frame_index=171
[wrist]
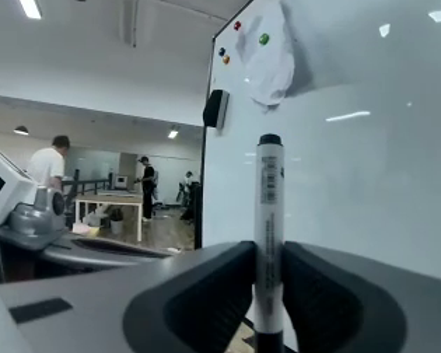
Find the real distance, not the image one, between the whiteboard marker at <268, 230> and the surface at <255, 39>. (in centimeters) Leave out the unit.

54

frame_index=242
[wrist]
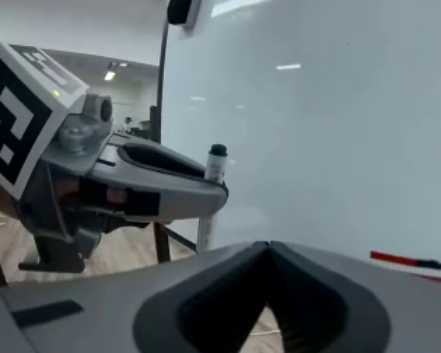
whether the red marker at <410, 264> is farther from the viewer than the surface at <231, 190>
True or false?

False.

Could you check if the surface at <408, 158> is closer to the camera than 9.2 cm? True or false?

False.

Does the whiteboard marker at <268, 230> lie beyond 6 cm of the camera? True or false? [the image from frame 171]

True.

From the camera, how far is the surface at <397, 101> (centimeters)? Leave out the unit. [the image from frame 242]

17

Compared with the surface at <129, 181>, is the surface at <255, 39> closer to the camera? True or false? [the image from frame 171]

True.

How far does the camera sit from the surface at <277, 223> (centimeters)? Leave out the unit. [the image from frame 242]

32

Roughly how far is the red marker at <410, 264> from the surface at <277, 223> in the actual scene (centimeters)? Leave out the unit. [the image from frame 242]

19

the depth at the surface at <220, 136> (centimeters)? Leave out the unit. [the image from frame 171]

62

